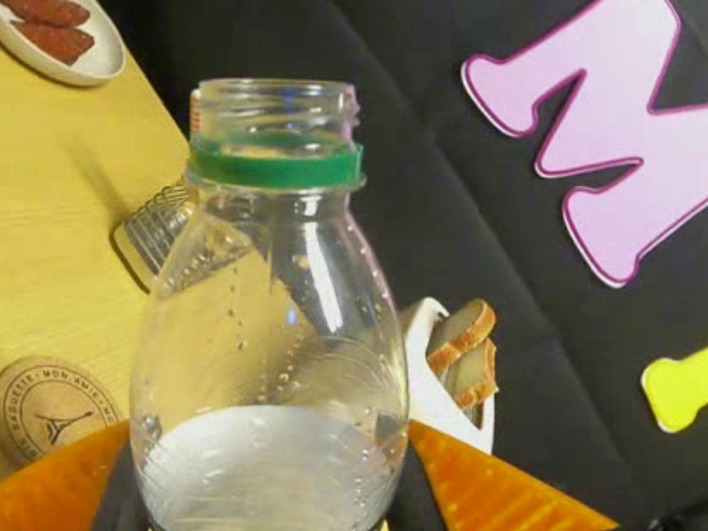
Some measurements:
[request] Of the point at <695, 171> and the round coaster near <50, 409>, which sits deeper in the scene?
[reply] point at <695, 171>
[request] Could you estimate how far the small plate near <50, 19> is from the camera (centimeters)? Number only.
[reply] 50.7
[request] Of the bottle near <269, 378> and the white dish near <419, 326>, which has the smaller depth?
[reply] bottle
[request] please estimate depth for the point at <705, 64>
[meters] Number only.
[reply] 0.540
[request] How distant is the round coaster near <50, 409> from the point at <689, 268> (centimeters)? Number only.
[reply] 67.5
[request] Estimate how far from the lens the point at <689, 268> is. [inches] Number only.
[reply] 24.0
